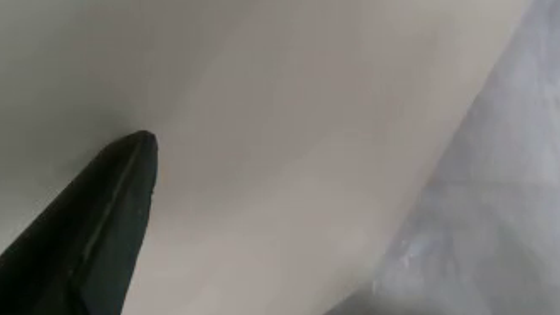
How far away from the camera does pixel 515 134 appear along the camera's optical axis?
0.674m

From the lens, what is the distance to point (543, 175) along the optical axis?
0.654m

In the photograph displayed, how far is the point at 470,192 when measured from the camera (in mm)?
687

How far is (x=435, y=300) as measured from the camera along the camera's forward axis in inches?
27.00

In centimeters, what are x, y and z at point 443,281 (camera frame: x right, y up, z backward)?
(20.8, -15.8, -68.4)

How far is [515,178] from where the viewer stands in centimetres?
66.7

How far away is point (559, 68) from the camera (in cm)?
66.0

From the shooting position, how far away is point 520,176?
0.665 m

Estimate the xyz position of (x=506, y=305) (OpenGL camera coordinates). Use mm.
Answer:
(276, -181, -651)

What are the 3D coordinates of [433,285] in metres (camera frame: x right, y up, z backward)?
(0.196, -0.163, -0.689)

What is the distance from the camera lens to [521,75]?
0.678 m

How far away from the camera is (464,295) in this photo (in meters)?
0.672
